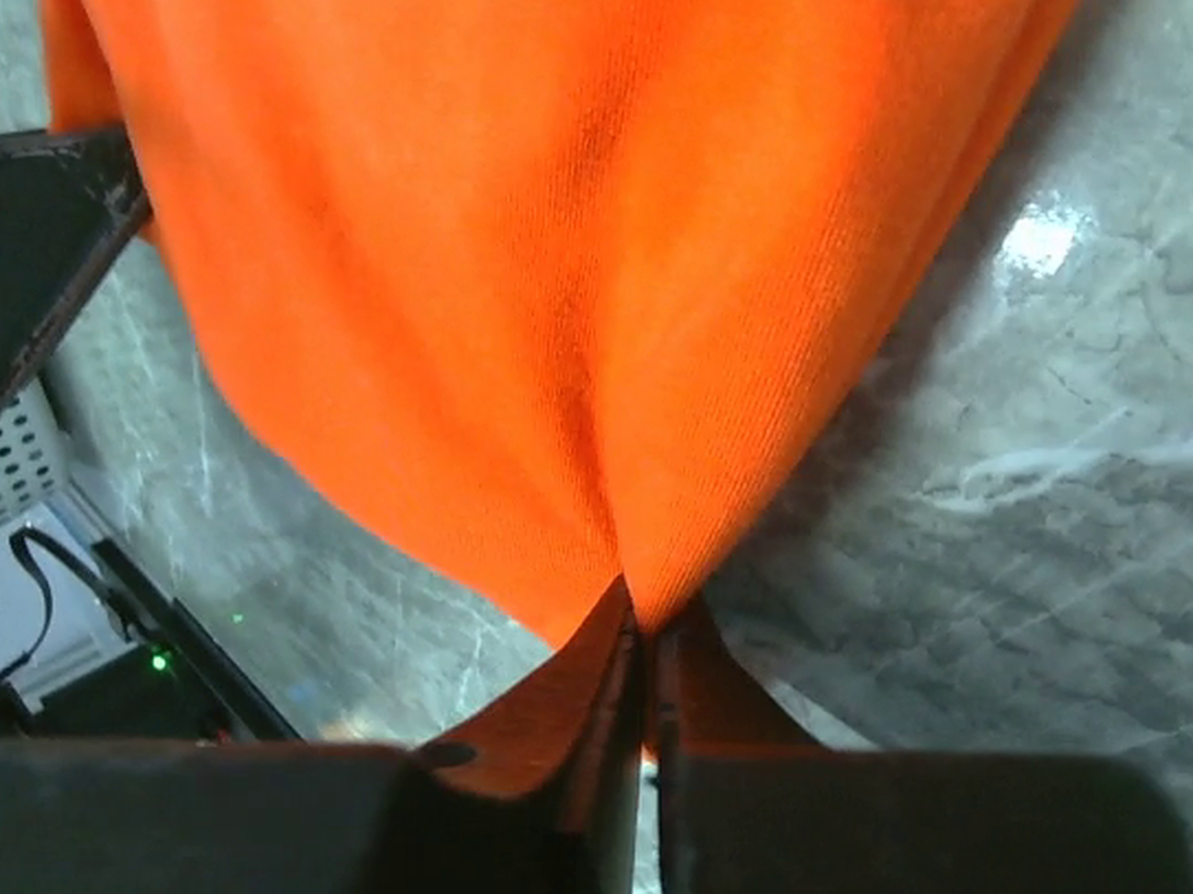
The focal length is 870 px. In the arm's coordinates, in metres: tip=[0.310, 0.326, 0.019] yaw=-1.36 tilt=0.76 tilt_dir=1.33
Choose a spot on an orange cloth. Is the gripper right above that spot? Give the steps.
Orange cloth: pixel (541, 249)
Where the gripper would land: (673, 582)
Error right in the image ≈ -0.012 m
Error up in the image ≈ 0.060 m
Image right, in the arm's axes = (cos(yaw), sin(yaw)) = (cos(-1.36), sin(-1.36)) = (0.209, -0.978)
Image up, in the arm's axes = (-sin(yaw), cos(yaw)) = (0.978, 0.209)
Move = error right × image right + error up × image up = -0.012 × (0.209, -0.978) + 0.060 × (0.978, 0.209) = (0.056, 0.024) m
Goal = tip + move = (0.310, 0.326) + (0.056, 0.024) = (0.366, 0.350) m
Distance to move = √(0.056² + 0.024²) = 0.061 m
Lined up (within 0.02 m)? 0.061 ≥ 0.02, so no
